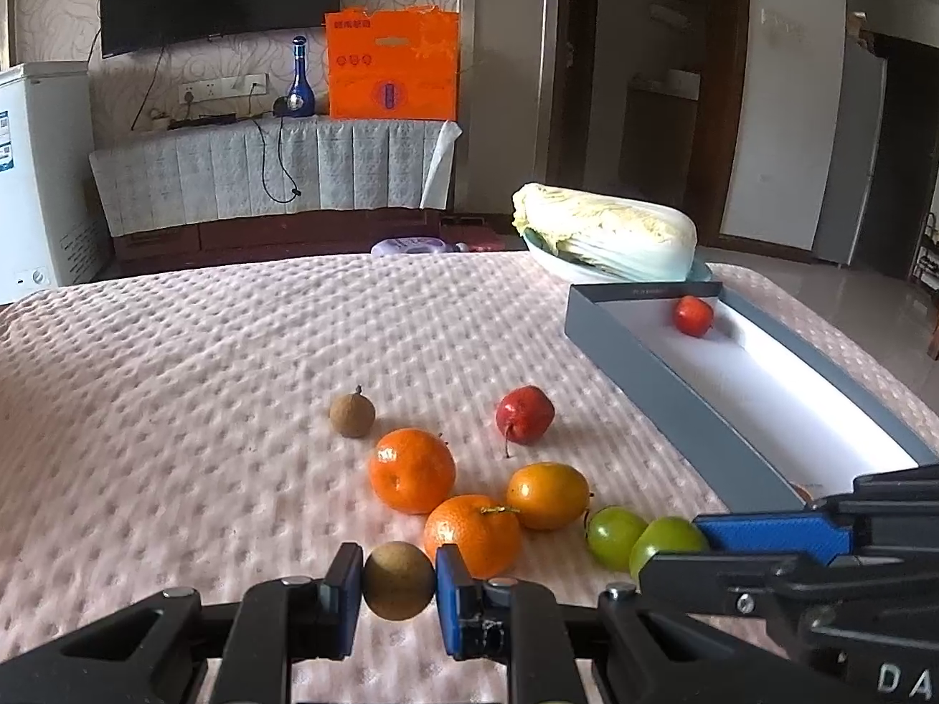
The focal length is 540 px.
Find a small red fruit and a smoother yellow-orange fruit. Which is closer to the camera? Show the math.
Small red fruit: pixel (525, 414), depth ≈ 28.6 cm
Smoother yellow-orange fruit: pixel (547, 496), depth ≈ 23.4 cm
Depths: 23.4 < 28.6
Answer: smoother yellow-orange fruit
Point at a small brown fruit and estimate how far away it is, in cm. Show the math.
Location: (351, 414)
Opposite edges: (341, 395), (364, 437)
Size in pixels = sqrt((364 - 341)^2 + (437 - 395)^2) = 48 px
Physical size ≈ 2.7 cm
Depth = focal length * physical size / size in pixels = 540 * 2.7 / 48 = 30.4 cm
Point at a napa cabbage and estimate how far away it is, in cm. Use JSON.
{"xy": [605, 229], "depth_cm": 47.3}
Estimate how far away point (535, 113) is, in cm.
186.2
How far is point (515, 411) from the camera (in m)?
0.287
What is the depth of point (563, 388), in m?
0.347
